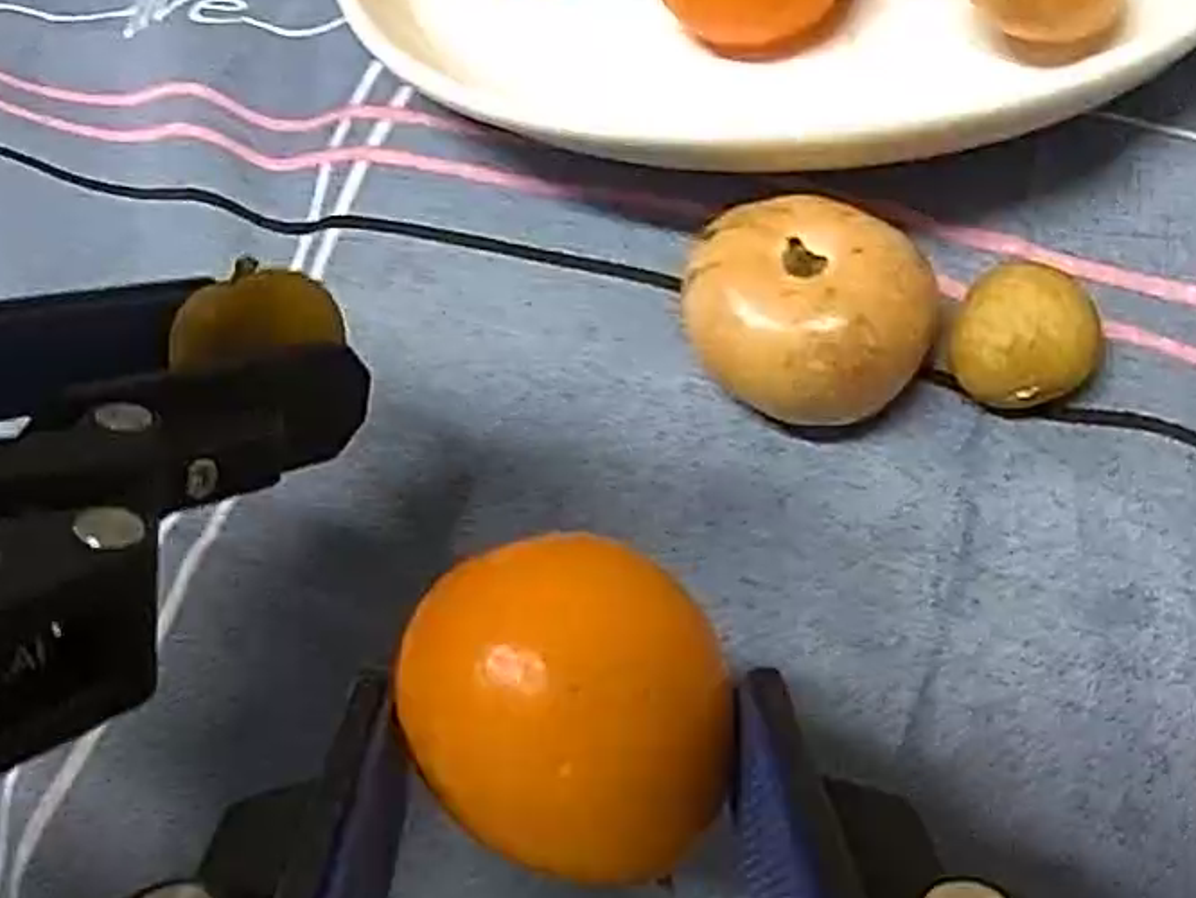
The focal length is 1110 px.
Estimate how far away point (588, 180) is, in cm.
24.3
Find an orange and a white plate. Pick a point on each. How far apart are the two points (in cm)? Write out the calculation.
Orange: pixel (564, 681), depth ~ 10.3 cm
White plate: pixel (584, 65), depth ~ 25.7 cm
Offset in the image plane ~ 11.1 cm
Depth offset = 25.7 - 10.3 = 15.4 cm
Distance = sqrt(offset in the image plane**2 + depth offset**2) = sqrt(11.1**2 + 15.4**2) = 19.0 cm
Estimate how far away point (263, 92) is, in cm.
29.9
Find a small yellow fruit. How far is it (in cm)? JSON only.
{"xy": [1022, 342], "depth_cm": 17.5}
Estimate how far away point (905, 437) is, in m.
0.19
